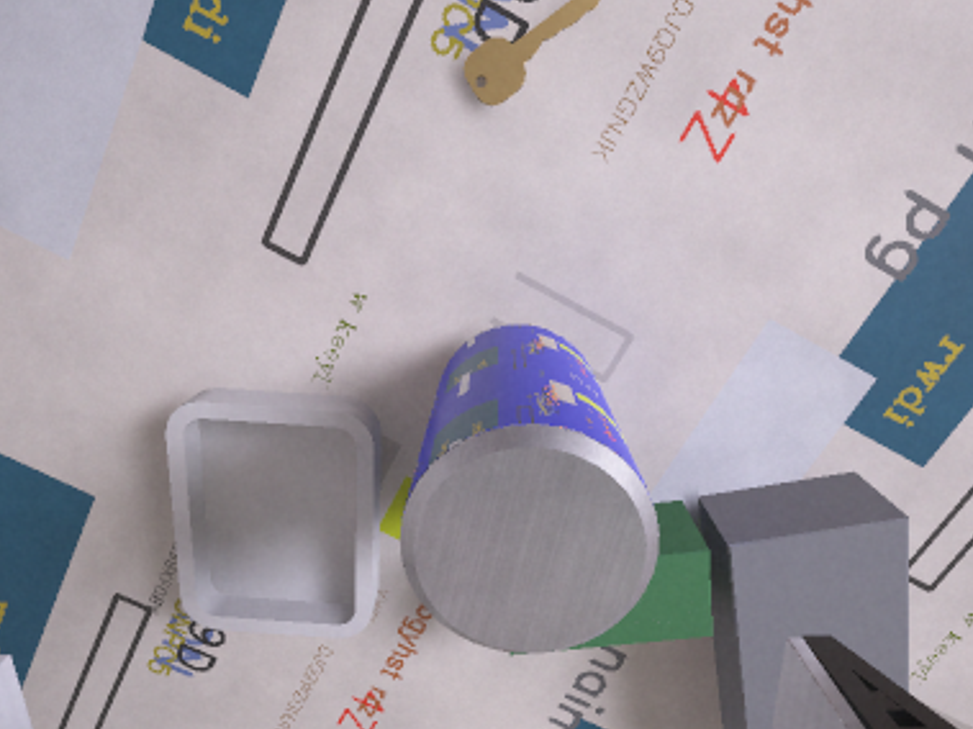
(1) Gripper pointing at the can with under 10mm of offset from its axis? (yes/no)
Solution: no
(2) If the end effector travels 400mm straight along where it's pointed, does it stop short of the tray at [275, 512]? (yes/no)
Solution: no
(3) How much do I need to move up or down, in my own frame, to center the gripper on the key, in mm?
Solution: up: 104
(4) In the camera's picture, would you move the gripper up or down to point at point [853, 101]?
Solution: up
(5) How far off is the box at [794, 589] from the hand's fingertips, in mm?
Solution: 214
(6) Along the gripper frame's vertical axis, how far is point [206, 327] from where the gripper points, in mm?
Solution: up: 5
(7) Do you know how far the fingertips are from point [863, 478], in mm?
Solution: 263
